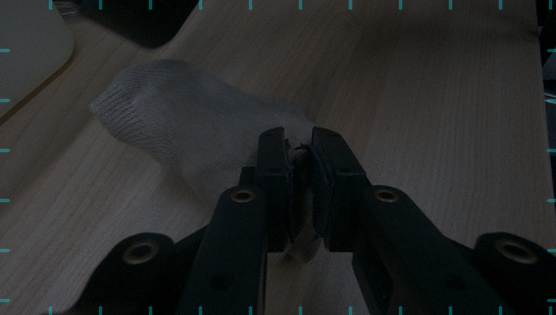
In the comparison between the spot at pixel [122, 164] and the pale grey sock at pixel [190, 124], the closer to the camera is the pale grey sock at pixel [190, 124].
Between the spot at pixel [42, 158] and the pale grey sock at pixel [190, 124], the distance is 8.9cm.
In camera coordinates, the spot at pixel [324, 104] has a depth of 15.0cm.
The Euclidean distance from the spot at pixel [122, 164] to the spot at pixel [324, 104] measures 10.4cm.
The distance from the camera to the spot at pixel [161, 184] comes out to 12.8cm.
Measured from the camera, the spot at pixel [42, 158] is 13.5cm away.
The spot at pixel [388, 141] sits 13.8cm from the camera.
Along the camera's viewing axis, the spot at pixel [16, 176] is 13.0cm out.
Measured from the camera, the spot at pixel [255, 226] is 6.1cm away.
